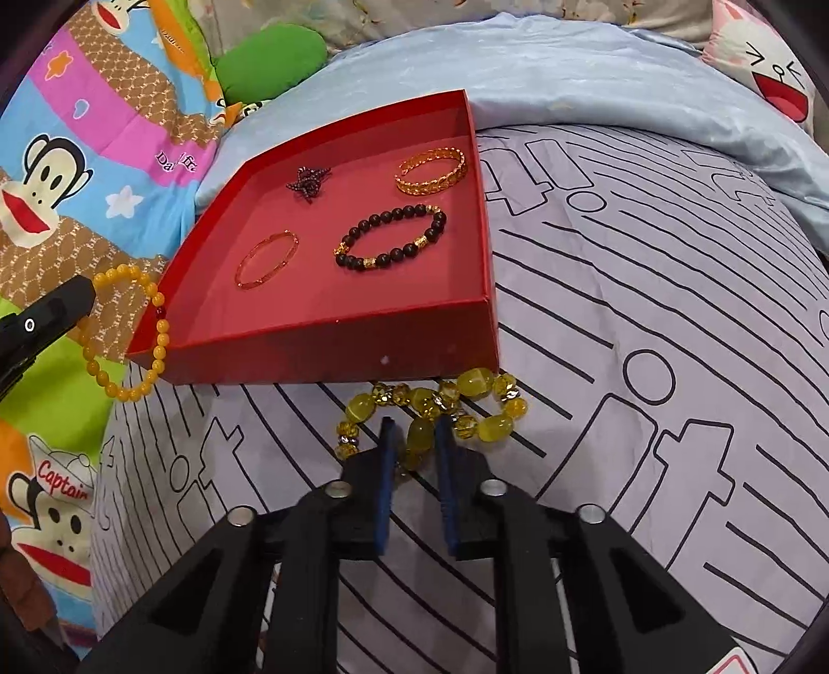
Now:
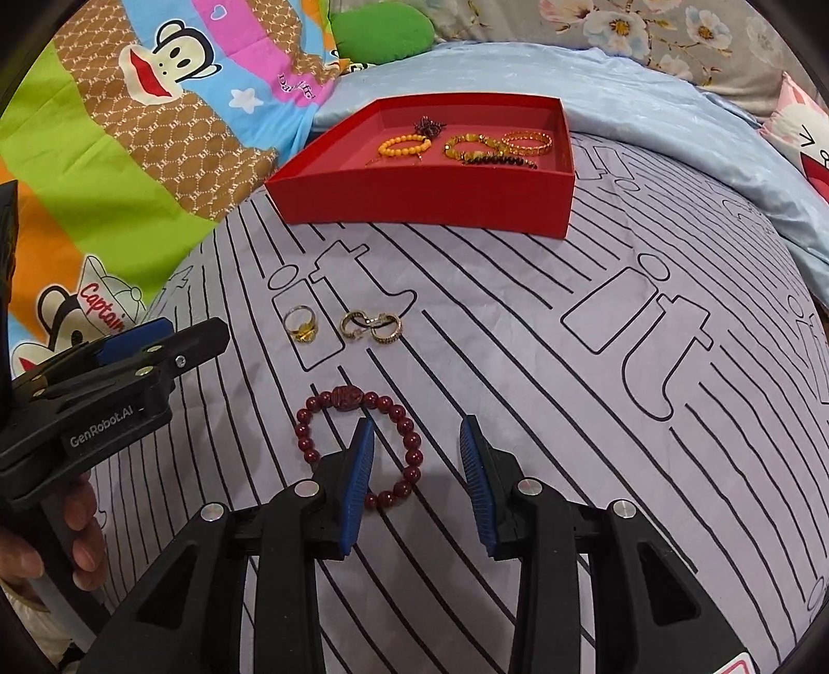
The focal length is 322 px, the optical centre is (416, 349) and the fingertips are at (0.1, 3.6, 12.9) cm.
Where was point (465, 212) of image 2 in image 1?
[345, 364]
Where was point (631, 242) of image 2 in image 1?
[610, 332]
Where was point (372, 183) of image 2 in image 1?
[223, 350]
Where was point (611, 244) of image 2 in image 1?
[579, 351]
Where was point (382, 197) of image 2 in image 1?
[240, 361]
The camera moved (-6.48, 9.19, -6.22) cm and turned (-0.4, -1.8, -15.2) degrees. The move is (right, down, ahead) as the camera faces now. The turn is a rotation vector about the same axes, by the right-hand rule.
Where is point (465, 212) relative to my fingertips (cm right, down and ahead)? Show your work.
Match in image 1: (345, 364)
Lens distortion: too large to triangulate
Depth ≈ 20.2 cm
Right of the camera ≈ 3.3 cm
Down from the camera ≈ -9.2 cm
From the fingertips = (right, down, depth) − fingertips = (3.3, -9.2, 20.2) − (0.1, 3.6, 12.9) = (3.2, -12.8, 7.3) cm
Would closing now pinch that exact spot? no
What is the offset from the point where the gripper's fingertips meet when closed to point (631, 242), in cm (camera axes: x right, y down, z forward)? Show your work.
Match in image 1: (610, 332)
Lens distortion: too large to triangulate
Depth ≈ 18.4 cm
Right of the camera ≈ 15.5 cm
Down from the camera ≈ -7.7 cm
From the fingertips = (right, down, depth) − fingertips = (15.5, -7.7, 18.4) − (0.1, 3.6, 12.9) = (15.4, -11.3, 5.5) cm
Would closing now pinch that exact spot? no
